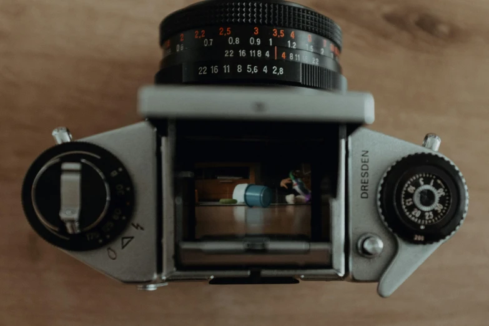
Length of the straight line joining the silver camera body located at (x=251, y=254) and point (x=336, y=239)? About 26 mm
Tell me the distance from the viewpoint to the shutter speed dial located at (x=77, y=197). About 198 mm
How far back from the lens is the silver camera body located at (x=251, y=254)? About 202 mm
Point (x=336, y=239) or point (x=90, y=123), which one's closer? Point (x=336, y=239)
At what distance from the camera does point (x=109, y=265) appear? About 206 mm
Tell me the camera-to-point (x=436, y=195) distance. About 206 mm
